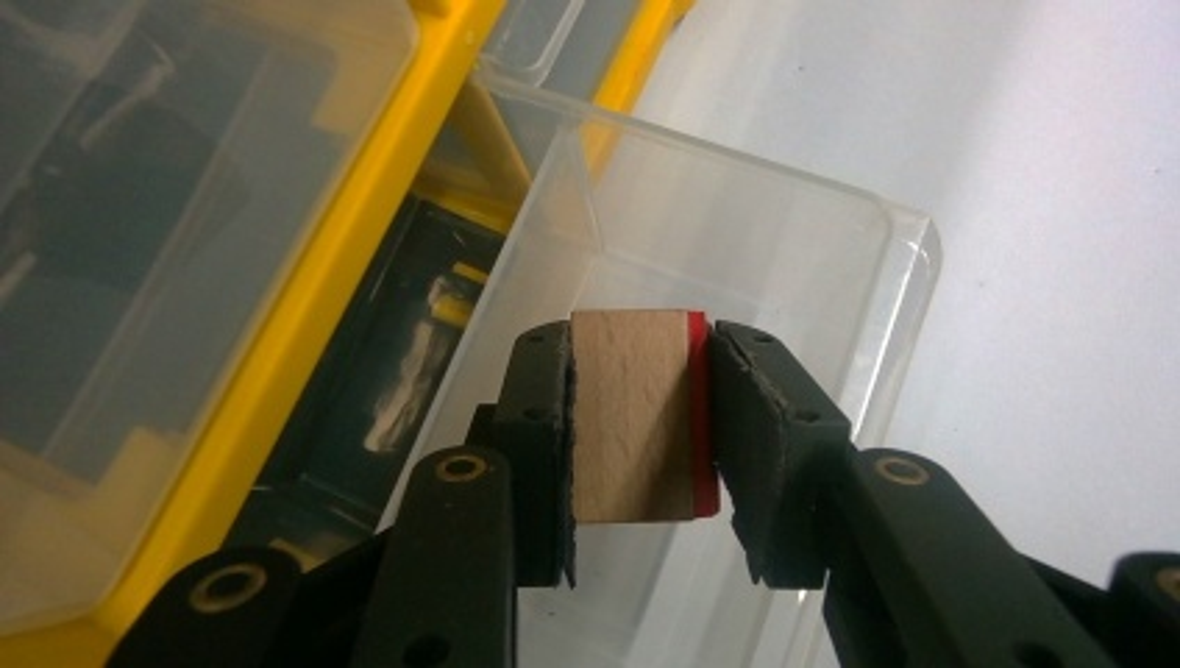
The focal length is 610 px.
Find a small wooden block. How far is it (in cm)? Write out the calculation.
Pixel: (641, 474)
Edge pixels: (641, 312), (644, 518)
Apparent size = √((644 − 641)² + (518 − 312)²) = 206 px
Actual size ≈ 2.9 cm
Depth = focal length × actual size ÷ apparent size = 610 × 2.9 ÷ 206 = 8.6 cm
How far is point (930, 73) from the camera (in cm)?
22.8
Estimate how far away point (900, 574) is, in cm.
5.5
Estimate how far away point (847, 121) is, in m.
0.228
